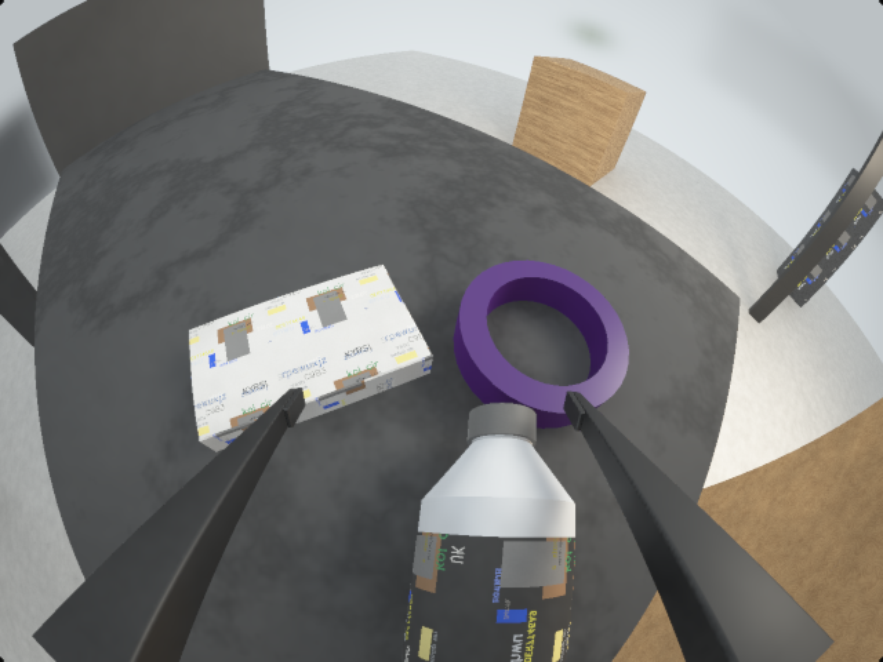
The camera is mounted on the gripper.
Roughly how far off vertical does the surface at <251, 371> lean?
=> about 90 degrees
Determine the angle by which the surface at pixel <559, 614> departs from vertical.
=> about 54 degrees
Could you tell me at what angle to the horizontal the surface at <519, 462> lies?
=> about 35 degrees
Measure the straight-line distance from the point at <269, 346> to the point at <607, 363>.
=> about 18.6 centimeters
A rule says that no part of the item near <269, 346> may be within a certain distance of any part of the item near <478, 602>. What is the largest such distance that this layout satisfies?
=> about 3.9 centimeters
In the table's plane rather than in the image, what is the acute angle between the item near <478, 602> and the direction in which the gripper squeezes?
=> about 84 degrees
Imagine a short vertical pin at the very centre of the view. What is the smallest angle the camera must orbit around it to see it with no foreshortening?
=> about 55 degrees
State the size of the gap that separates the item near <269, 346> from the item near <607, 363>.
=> about 1.7 centimeters
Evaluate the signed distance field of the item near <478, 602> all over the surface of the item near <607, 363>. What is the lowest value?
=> about 1.0 centimeters
